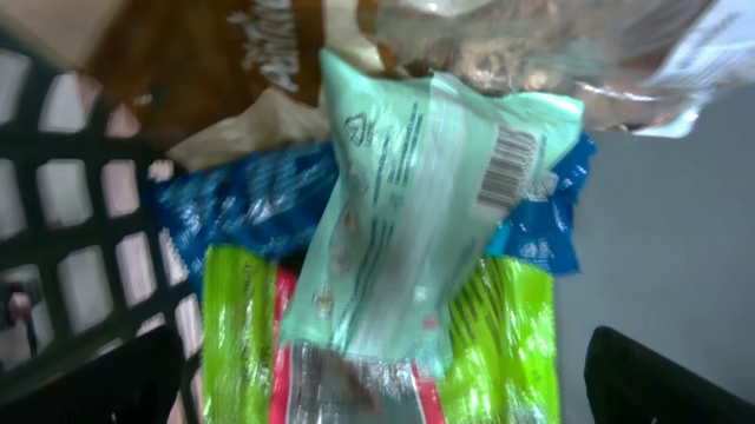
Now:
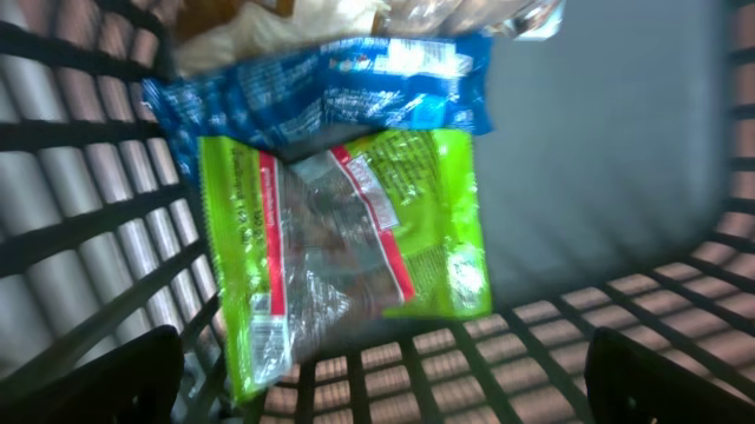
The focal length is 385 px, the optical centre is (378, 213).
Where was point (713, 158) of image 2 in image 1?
out of view
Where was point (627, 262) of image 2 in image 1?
out of view
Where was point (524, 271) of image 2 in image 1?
out of view
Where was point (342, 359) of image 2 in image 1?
out of view
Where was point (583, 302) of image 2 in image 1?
out of view
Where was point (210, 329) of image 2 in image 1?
out of view
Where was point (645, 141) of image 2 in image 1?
out of view
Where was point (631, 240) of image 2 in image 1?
out of view
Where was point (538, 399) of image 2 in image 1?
out of view
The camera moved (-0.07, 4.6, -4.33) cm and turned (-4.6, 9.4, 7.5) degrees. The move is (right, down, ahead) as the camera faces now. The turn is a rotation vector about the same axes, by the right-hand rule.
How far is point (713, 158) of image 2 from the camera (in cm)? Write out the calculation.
Match in image 1: out of view, so can't triangulate
Depth by eye ≈ 27.4 cm
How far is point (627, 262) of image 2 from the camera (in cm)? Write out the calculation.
Match in image 1: out of view, so can't triangulate
Depth by eye ≈ 27.8 cm
